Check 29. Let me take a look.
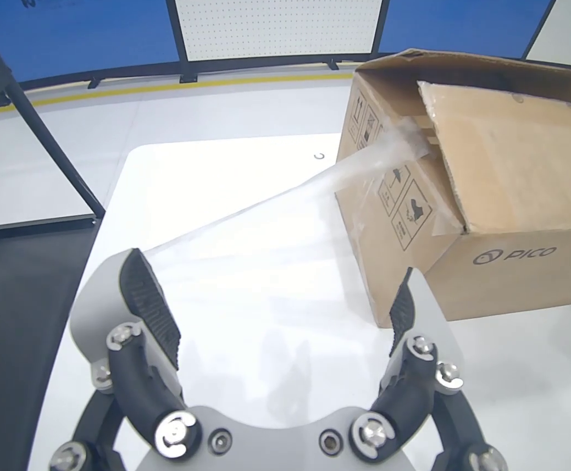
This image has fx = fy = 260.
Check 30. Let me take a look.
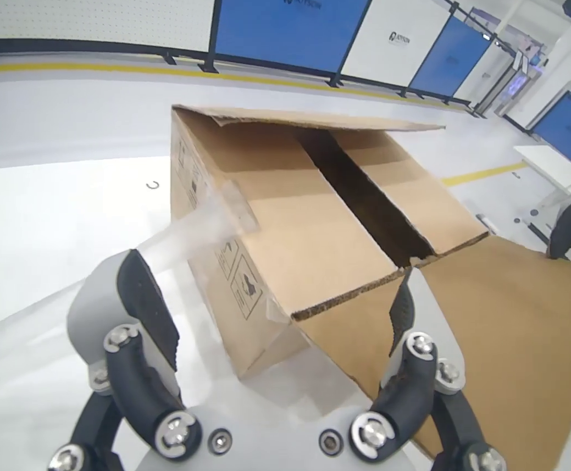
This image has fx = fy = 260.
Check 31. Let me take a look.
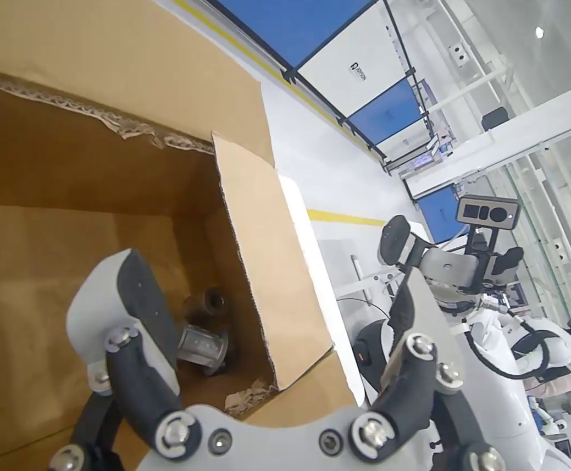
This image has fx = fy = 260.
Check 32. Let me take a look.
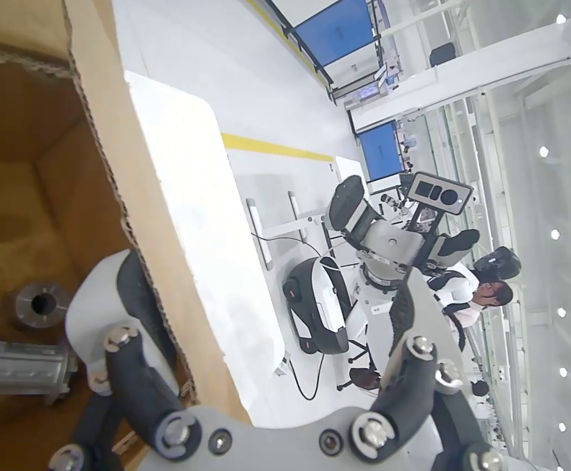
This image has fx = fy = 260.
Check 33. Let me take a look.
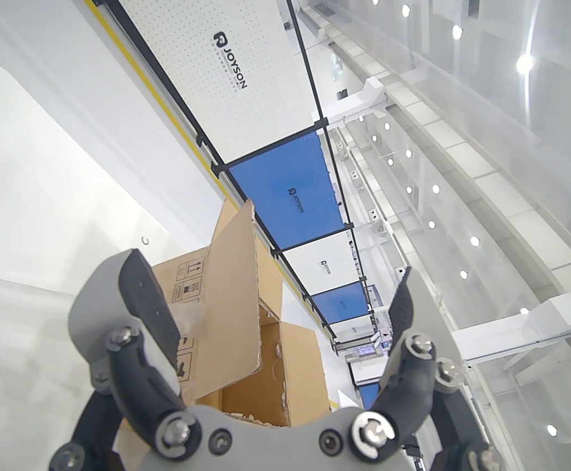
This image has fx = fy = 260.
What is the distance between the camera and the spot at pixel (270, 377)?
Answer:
Approximately 0.533 meters.
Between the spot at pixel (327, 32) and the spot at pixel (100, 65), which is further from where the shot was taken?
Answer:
The spot at pixel (327, 32) is deeper.
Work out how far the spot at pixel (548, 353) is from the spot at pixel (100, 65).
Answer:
They're about 7.787 meters apart.
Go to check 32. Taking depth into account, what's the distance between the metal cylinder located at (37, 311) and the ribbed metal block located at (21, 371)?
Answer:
Approximately 0.046 meters.
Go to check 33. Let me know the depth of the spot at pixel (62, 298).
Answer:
Close to 0.320 meters.
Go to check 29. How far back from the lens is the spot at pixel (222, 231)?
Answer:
It's roughly 0.362 meters from the lens.
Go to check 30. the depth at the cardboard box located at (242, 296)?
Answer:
Close to 0.202 meters.
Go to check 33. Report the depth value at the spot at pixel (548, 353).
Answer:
Close to 4.746 meters.
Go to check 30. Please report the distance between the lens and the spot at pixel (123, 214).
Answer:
Looks like 0.353 meters.
